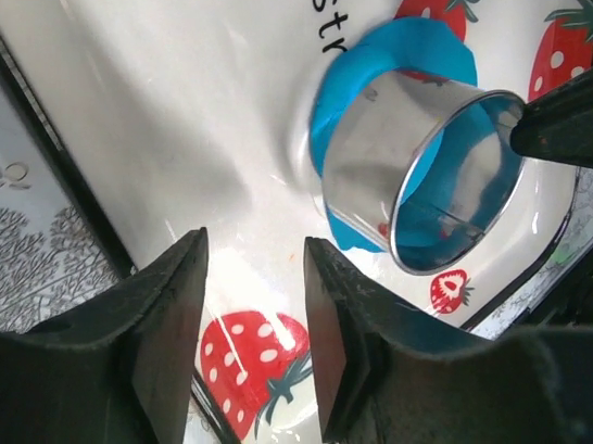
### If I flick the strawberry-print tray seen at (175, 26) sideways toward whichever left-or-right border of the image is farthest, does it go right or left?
right

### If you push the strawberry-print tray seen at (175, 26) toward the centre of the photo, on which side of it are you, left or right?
left

